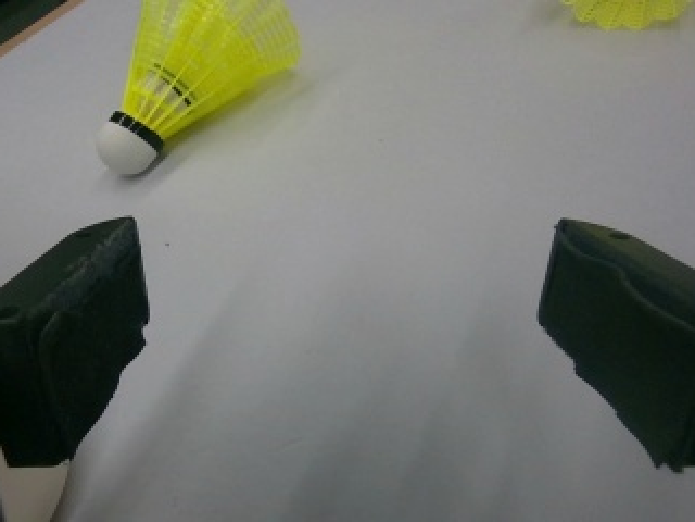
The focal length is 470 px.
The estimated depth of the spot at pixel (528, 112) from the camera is 202 mm.
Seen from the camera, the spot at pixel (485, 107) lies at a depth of 209 mm.
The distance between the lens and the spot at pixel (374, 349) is 146 mm.
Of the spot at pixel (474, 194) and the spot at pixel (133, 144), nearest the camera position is the spot at pixel (474, 194).
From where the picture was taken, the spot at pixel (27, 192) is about 233 mm away.
